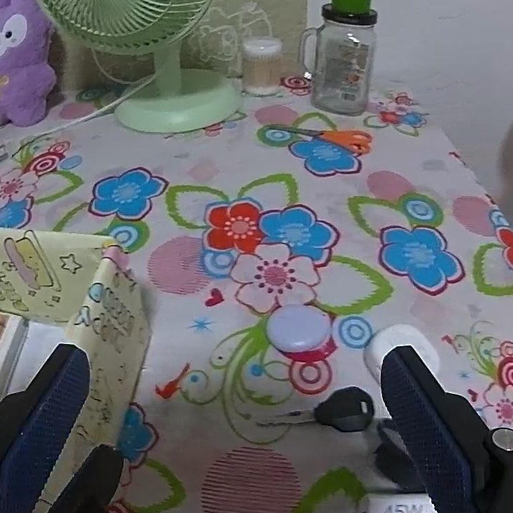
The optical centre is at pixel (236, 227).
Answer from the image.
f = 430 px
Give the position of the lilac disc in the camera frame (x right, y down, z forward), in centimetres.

(4.4, 6.3, 29.2)

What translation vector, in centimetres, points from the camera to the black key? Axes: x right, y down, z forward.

(6.9, 11.0, 24.9)

